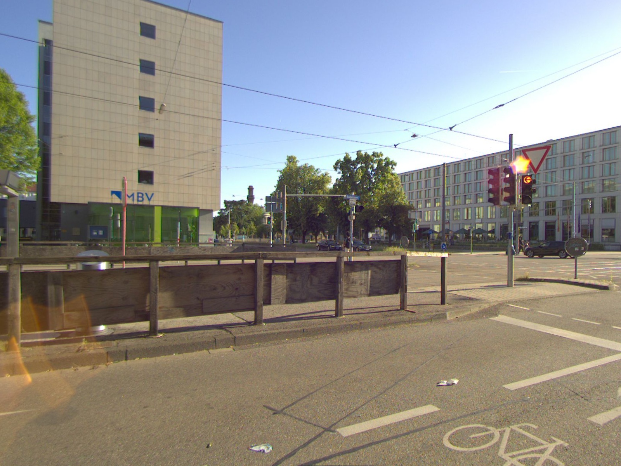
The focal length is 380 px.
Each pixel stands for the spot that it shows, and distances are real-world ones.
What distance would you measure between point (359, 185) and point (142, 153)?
39660 mm

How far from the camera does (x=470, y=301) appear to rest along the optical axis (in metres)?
7.89

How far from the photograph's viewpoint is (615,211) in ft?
227

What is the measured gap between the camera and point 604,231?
70945mm

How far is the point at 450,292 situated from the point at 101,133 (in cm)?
3546

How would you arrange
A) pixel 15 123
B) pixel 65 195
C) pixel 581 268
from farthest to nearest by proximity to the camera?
pixel 65 195, pixel 15 123, pixel 581 268

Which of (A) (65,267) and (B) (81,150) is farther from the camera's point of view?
(B) (81,150)

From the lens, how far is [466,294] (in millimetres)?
9188

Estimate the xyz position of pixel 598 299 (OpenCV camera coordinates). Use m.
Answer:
(6.98, 1.55, 8.78)

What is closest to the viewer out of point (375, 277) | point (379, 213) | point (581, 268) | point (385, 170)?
point (375, 277)

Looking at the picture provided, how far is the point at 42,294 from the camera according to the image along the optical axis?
15.4 feet

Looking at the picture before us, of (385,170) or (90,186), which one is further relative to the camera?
(385,170)

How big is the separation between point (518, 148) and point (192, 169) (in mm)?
33453

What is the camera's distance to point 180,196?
38.3m

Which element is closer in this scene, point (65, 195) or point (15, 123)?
point (15, 123)

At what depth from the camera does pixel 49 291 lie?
4710 mm

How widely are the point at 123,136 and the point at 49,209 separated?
19.9 meters

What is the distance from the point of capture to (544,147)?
1024 centimetres

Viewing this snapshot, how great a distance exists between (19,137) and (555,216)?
273ft

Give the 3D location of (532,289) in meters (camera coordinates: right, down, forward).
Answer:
(6.07, 1.49, 10.05)

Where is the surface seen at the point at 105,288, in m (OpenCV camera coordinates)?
(-2.57, 0.68, 5.02)

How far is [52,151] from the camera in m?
33.9

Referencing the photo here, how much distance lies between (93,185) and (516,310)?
36521 millimetres
